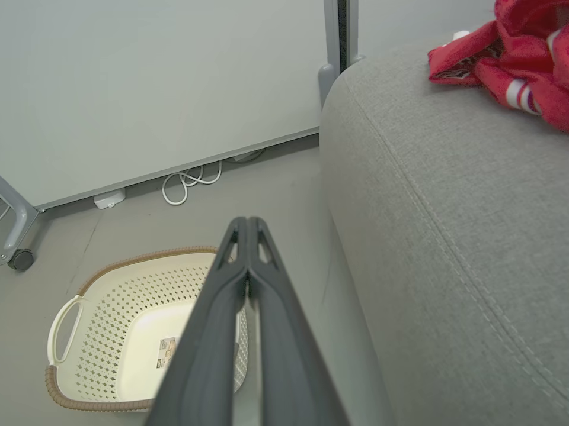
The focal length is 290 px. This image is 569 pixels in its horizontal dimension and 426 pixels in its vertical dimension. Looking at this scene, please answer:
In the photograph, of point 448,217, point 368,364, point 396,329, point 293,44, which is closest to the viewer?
point 448,217

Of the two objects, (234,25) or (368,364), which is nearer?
(368,364)

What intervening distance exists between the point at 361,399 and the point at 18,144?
0.96m

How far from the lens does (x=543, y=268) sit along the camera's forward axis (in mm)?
186

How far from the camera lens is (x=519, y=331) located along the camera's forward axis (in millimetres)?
177

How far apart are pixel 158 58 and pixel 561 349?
2.448ft

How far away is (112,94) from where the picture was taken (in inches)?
25.01

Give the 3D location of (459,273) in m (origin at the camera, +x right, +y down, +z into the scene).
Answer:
(0.120, 0.041, 0.212)

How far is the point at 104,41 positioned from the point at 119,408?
0.68 m

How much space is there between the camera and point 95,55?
571mm

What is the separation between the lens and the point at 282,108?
76.2 centimetres

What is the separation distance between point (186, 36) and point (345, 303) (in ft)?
2.09

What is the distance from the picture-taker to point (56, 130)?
660 millimetres

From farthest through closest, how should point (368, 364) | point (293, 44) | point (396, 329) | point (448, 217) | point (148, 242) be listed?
1. point (148, 242)
2. point (293, 44)
3. point (368, 364)
4. point (396, 329)
5. point (448, 217)

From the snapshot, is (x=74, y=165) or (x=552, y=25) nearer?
(x=552, y=25)

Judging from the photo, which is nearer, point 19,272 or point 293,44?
point 293,44

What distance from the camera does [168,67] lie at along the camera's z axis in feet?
2.05

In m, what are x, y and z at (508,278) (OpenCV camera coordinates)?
(0.138, 0.041, 0.192)

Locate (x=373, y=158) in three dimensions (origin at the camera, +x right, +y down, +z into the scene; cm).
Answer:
(9.4, -5.9, 32.0)

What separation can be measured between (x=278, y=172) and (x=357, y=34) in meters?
0.39

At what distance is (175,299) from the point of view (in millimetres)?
568

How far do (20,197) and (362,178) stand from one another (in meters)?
0.98

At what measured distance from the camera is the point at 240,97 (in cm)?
71.5
